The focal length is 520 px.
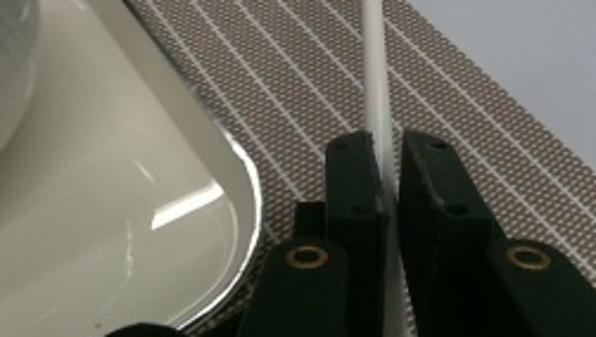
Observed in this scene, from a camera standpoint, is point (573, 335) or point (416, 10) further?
point (416, 10)

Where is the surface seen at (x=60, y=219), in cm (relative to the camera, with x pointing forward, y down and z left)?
(14.7, 1.4, 6.5)

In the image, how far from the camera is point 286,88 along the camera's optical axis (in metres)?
0.167

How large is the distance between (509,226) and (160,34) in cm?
13.0

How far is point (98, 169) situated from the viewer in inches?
6.06

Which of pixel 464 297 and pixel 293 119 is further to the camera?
pixel 293 119

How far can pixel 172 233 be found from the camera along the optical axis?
144 millimetres

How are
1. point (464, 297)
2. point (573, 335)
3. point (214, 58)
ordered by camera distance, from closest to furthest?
point (573, 335) < point (464, 297) < point (214, 58)

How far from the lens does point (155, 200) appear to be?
14.9cm

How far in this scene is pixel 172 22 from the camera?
18.2cm

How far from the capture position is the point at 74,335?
133mm

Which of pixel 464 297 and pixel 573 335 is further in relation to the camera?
pixel 464 297

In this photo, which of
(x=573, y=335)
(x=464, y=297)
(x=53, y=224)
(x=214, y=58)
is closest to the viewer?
(x=573, y=335)

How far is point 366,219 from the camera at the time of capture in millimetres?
77

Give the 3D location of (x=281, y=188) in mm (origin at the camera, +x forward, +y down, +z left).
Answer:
(151, 6, 5)

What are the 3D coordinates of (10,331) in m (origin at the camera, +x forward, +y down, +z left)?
(0.134, 0.040, 0.070)

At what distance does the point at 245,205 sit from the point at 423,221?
0.068 meters

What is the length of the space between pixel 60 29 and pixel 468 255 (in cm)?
16.1

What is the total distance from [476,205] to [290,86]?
0.101m

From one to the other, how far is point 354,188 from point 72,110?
0.114m

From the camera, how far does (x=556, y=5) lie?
181 millimetres

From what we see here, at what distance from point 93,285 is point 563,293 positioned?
0.116 m

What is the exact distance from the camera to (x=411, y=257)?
88 millimetres
